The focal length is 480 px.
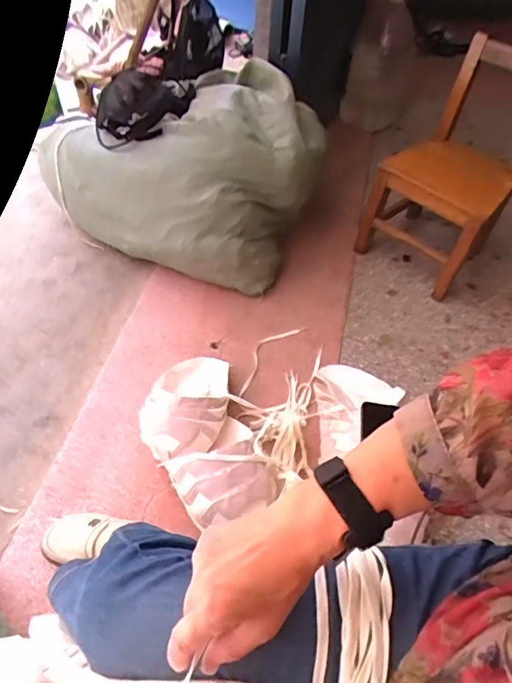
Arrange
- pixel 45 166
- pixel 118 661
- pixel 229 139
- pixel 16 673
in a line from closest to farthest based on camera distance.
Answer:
pixel 118 661
pixel 16 673
pixel 229 139
pixel 45 166

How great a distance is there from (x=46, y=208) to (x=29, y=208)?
0.065 meters

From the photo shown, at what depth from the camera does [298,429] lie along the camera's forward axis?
3.037 ft

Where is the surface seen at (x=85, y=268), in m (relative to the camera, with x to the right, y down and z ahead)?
(-0.458, -0.196, 1.303)

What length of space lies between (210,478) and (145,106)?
0.857 m

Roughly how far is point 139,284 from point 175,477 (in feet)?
2.031

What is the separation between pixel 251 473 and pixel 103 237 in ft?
2.530

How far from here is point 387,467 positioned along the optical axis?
12.52 inches

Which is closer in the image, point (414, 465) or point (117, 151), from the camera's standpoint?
point (414, 465)

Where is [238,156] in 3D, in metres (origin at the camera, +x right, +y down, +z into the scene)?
(-0.039, -0.405, 1.063)

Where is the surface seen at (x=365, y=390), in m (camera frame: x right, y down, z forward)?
(0.233, 0.105, 1.033)

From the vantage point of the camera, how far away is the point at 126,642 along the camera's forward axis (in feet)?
1.243

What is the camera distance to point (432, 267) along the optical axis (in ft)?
4.188

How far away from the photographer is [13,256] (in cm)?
137.6

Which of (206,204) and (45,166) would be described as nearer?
(206,204)

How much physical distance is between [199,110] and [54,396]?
2.300 ft

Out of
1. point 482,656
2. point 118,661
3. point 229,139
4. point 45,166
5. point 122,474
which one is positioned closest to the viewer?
point 482,656

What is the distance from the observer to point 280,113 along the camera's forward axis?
107.1cm

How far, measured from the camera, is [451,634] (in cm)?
32.5

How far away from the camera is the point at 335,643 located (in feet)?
1.205

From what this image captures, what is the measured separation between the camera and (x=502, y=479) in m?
0.306

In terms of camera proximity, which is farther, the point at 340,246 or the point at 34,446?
the point at 340,246

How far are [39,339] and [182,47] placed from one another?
2.873ft
